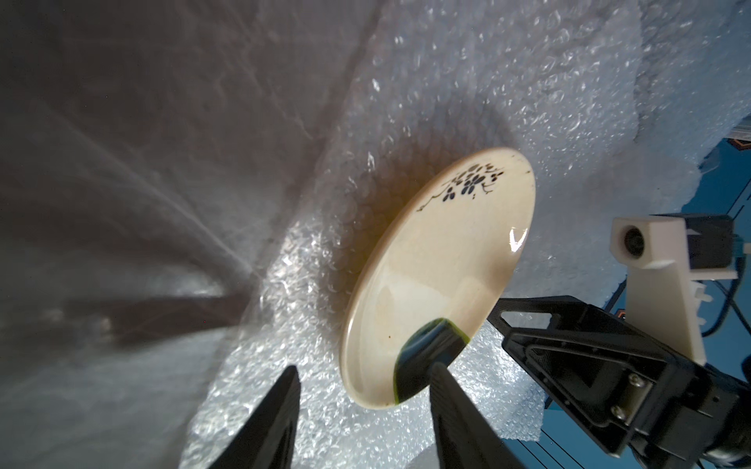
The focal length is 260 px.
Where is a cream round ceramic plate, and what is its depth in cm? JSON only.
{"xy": [442, 262], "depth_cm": 15.8}
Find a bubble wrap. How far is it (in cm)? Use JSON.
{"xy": [475, 75], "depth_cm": 11.3}
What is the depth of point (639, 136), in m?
0.207
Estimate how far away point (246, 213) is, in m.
0.082
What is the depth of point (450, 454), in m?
0.080
